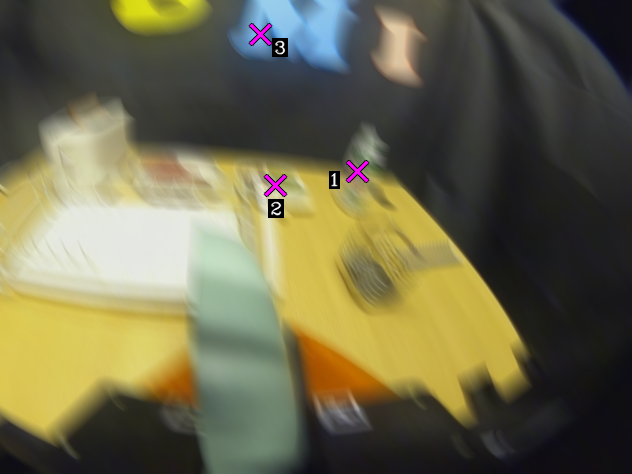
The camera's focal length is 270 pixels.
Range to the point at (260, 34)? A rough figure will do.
56 cm
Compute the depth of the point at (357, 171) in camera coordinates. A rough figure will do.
57 cm
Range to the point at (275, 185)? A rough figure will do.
61 cm
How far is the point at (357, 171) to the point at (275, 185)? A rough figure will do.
19 cm
